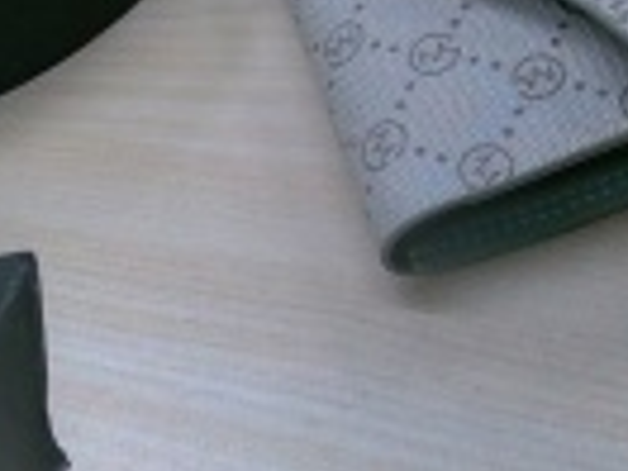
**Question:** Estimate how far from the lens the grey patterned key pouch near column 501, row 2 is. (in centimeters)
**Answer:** Around 17.6 cm.

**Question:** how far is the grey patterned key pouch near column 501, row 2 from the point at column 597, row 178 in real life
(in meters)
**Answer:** Around 0.034 m.

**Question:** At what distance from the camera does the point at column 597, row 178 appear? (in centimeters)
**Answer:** Around 17.2 cm.

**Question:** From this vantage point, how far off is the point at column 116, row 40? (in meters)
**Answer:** Around 0.227 m.

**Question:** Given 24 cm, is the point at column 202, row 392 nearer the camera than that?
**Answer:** Yes.

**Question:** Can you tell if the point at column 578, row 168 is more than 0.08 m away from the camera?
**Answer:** Yes.

